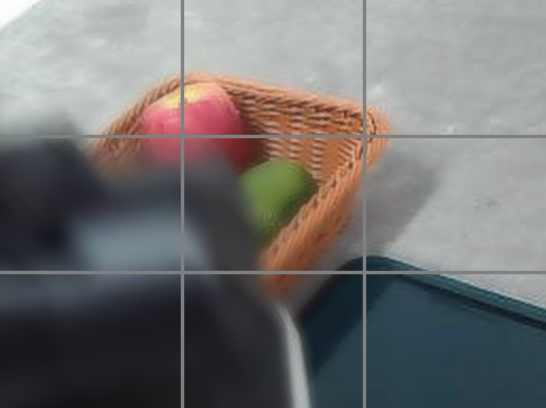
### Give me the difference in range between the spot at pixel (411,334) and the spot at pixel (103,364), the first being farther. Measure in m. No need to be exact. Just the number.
0.33

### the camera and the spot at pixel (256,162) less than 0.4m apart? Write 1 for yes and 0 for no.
0

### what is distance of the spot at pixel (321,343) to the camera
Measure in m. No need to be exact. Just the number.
0.56

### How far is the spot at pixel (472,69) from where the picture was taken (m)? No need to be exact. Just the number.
0.76

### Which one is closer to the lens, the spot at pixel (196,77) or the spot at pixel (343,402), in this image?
spot at pixel (343,402)

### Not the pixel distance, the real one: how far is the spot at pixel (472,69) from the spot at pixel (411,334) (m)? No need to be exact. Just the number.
0.28

